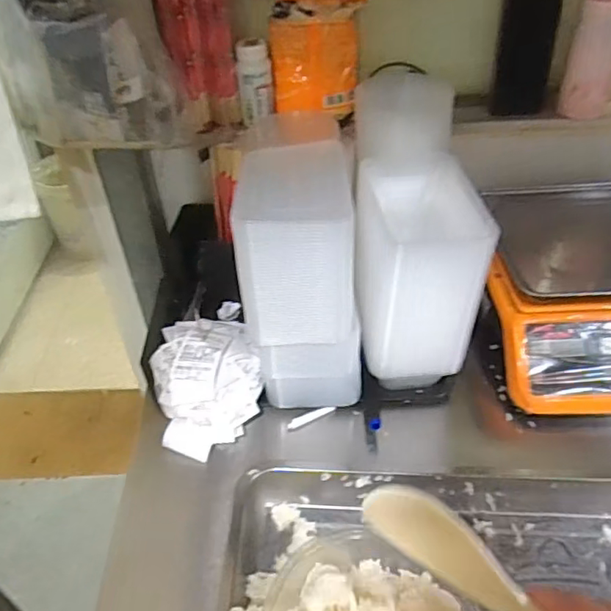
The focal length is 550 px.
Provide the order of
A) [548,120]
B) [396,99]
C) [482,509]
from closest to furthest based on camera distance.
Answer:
[482,509] < [396,99] < [548,120]

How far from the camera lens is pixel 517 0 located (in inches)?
27.98

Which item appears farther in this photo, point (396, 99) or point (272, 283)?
point (396, 99)

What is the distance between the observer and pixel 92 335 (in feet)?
7.633

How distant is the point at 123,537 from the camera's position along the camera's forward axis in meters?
0.587

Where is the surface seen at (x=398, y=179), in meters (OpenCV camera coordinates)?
(0.114, -0.155, 0.680)

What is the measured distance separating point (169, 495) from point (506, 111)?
2.220ft

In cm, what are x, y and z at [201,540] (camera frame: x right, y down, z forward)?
(-11.4, 25.8, 61.0)

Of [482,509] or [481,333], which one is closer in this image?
[482,509]

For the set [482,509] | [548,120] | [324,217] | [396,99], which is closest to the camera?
[324,217]

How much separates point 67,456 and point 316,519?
162.4 cm

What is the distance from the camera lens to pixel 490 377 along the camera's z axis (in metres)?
0.766

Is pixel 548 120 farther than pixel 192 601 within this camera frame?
Yes

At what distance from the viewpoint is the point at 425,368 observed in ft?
2.201

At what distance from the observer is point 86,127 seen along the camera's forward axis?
0.644m

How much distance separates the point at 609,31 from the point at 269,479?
700mm

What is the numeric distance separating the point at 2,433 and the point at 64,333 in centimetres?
53.5

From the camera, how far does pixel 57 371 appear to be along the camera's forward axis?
219.7 centimetres

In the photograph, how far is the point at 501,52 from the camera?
752mm

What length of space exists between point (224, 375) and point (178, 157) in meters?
0.343

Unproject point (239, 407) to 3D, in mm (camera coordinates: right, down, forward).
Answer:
(-80, 123, 671)

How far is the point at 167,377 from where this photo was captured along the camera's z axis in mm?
671

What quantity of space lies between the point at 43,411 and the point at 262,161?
169.8 cm
